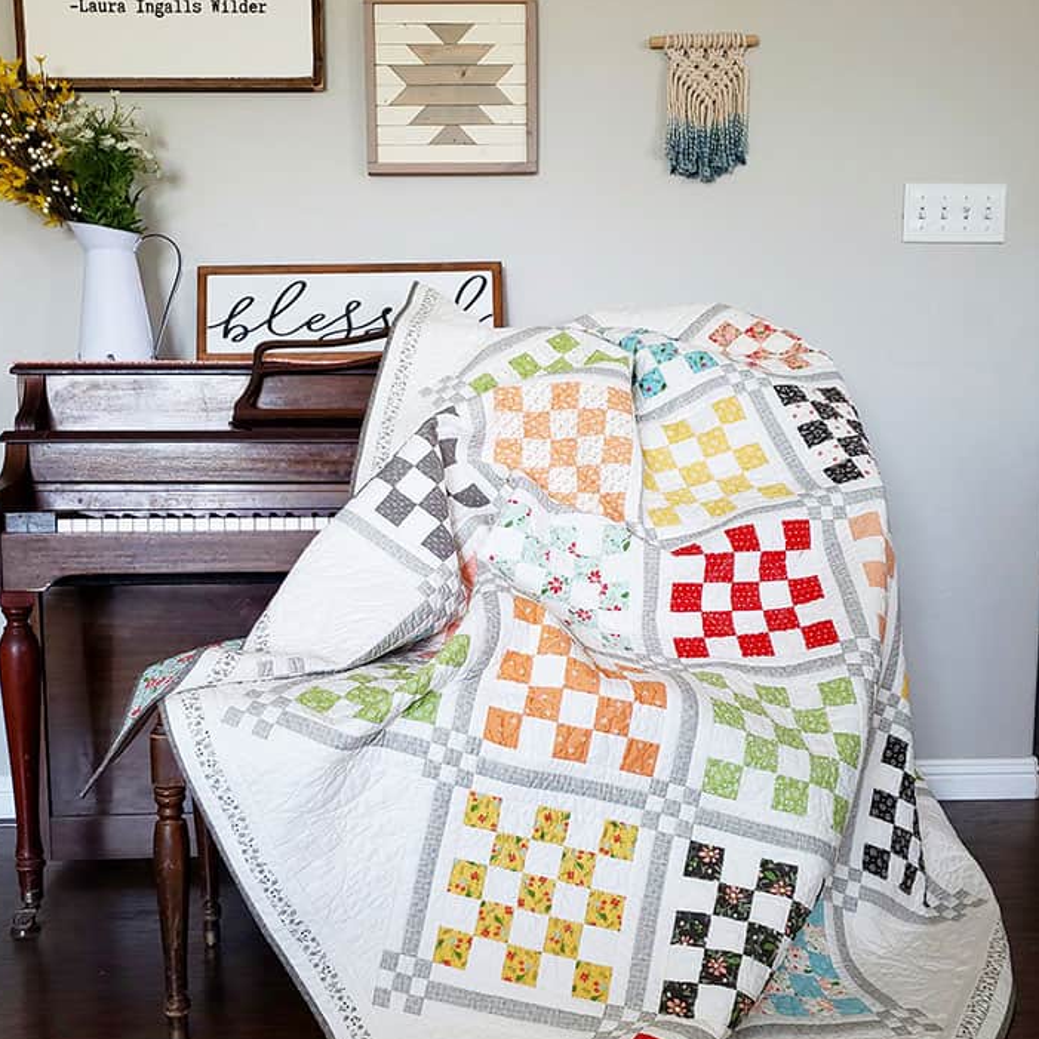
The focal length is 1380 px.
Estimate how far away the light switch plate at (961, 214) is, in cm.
270.3
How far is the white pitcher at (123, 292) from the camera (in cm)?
244.1
